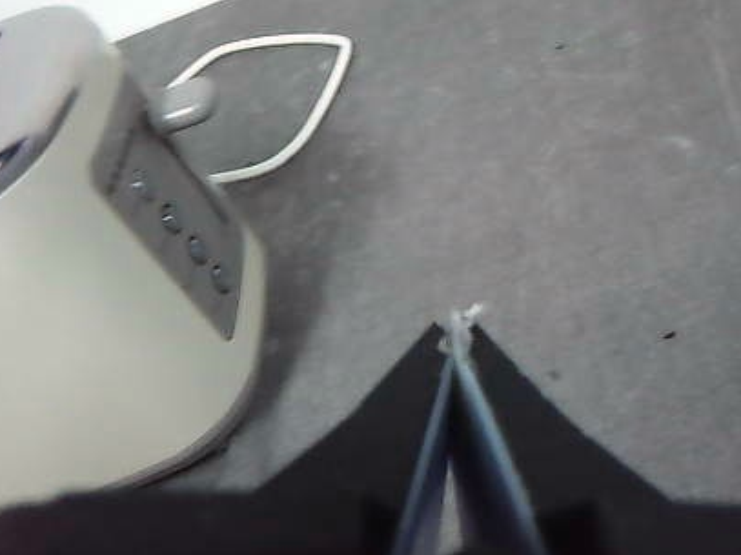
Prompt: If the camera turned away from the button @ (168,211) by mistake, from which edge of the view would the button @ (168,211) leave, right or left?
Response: Left

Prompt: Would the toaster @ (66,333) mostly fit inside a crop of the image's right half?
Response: No

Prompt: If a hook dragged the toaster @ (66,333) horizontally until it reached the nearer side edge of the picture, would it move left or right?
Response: Left

